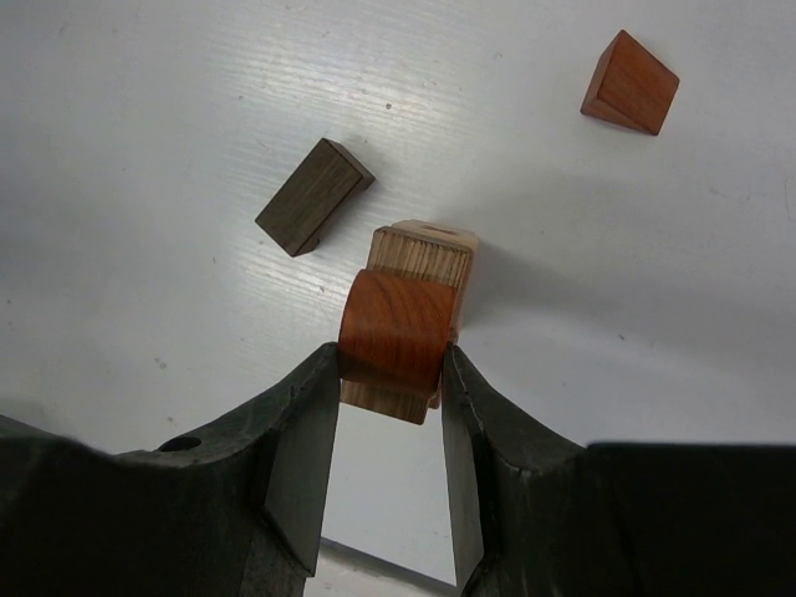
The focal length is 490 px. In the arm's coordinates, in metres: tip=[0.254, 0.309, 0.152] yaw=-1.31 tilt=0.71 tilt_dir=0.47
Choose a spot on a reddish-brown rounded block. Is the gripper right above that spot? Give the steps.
Reddish-brown rounded block: pixel (396, 326)
Where the gripper would land: (390, 356)
Gap right in the picture ≈ 0.003 m
Gap up in the picture ≈ 0.010 m
Picture right, in the arm's axes = (cos(yaw), sin(yaw)) = (cos(-1.31), sin(-1.31)) = (0.258, -0.966)
Picture up, in the arm's axes = (-sin(yaw), cos(yaw)) = (0.966, 0.258)
Move = gap right * picture right + gap up * picture up = 0.003 * (0.258, -0.966) + 0.010 * (0.966, 0.258) = (0.010, 0.000) m
Goal = tip + move = (0.254, 0.309) + (0.010, 0.000) = (0.264, 0.309) m
Distance to move = sqrt(0.010^2 + 0.000^2) = 0.010 m
Lined up (within 0.02 m)? 0.010 < 0.02, so yes
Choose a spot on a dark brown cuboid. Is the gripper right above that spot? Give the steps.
Dark brown cuboid: pixel (314, 197)
Where the gripper would land: (390, 356)
Gap right in the picture ≈ -0.066 m
Gap up in the picture ≈ 0.050 m
Picture right, in the arm's axes = (cos(yaw), sin(yaw)) = (cos(-1.31), sin(-1.31)) = (0.258, -0.966)
Picture up, in the arm's axes = (-sin(yaw), cos(yaw)) = (0.966, 0.258)
Move = gap right * picture right + gap up * picture up = -0.066 * (0.258, -0.966) + 0.050 * (0.966, 0.258) = (0.031, 0.077) m
Goal = tip + move = (0.254, 0.309) + (0.031, 0.077) = (0.285, 0.386) m
Distance to move = sqrt(0.031^2 + 0.077^2) = 0.083 m
Lined up (within 0.02 m)? 0.083 >= 0.02, so no
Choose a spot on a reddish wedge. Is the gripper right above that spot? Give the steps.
Reddish wedge: pixel (629, 83)
Where the gripper would land: (390, 356)
Gap right in the picture ≈ 0.089 m
Gap up in the picture ≈ 0.101 m
Picture right, in the arm's axes = (cos(yaw), sin(yaw)) = (cos(-1.31), sin(-1.31)) = (0.258, -0.966)
Picture up, in the arm's axes = (-sin(yaw), cos(yaw)) = (0.966, 0.258)
Move = gap right * picture right + gap up * picture up = 0.089 * (0.258, -0.966) + 0.101 * (0.966, 0.258) = (0.121, -0.060) m
Goal = tip + move = (0.254, 0.309) + (0.121, -0.060) = (0.375, 0.249) m
Distance to move = sqrt(0.121^2 + (-0.060)^2) = 0.135 m
Lined up (within 0.02 m)? 0.135 >= 0.02, so no
